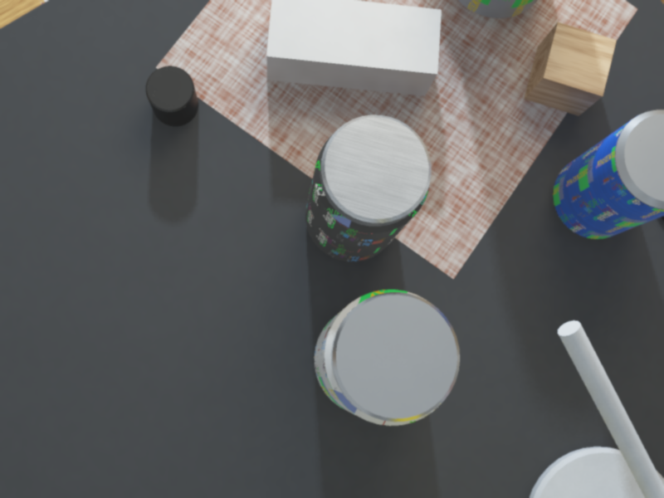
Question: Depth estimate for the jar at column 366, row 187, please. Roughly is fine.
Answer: 46 cm

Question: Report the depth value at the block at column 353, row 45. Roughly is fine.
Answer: 58 cm

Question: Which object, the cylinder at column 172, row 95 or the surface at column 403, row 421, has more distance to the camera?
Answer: the cylinder at column 172, row 95

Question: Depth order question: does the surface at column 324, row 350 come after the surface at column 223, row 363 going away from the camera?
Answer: no

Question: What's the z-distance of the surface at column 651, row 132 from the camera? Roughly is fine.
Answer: 51 cm

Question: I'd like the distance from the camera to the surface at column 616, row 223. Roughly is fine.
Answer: 56 cm

